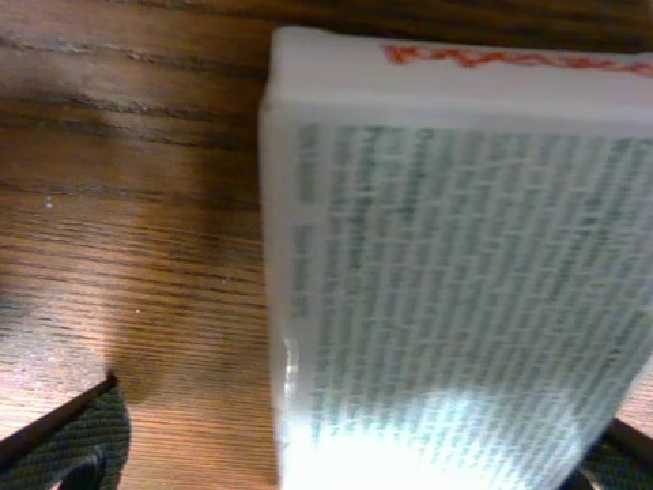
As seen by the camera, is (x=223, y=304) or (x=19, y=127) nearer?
(x=19, y=127)

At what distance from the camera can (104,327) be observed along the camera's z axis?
0.280ft

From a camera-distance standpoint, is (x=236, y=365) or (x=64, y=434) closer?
(x=64, y=434)

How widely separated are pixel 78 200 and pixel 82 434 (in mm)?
42

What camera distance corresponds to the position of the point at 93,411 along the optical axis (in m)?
0.082

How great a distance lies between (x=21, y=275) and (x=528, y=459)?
9.1 cm

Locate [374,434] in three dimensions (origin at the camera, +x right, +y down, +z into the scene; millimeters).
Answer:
(7, 27, 63)

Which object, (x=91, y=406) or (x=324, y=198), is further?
(x=91, y=406)

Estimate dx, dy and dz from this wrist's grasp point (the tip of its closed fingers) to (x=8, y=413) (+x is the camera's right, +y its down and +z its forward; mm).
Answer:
(-73, 5, 6)

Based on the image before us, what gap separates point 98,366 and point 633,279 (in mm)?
95

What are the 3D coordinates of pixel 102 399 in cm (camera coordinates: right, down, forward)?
(-4.4, 3.0, 8.6)

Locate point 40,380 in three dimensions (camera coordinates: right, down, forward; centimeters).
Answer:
(-6.2, 2.9, 9.4)

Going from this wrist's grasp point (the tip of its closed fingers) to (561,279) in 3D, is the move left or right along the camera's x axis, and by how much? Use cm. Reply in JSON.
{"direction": "right", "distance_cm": 2.5}

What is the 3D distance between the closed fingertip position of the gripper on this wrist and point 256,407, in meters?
0.018

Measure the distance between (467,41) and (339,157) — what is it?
0.032 m

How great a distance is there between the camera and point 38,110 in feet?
0.198

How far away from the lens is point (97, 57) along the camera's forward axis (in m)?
0.057

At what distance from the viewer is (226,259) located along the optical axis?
0.077 m

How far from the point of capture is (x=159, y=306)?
0.271 ft

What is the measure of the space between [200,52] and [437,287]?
0.137 feet

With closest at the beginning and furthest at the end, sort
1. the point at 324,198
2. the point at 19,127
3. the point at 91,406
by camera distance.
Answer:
the point at 324,198 → the point at 19,127 → the point at 91,406

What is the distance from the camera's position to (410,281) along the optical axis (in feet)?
0.149

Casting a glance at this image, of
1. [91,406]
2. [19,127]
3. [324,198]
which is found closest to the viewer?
[324,198]

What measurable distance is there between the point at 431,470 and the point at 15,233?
0.078 m

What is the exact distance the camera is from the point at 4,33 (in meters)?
0.055

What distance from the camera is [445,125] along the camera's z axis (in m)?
0.036
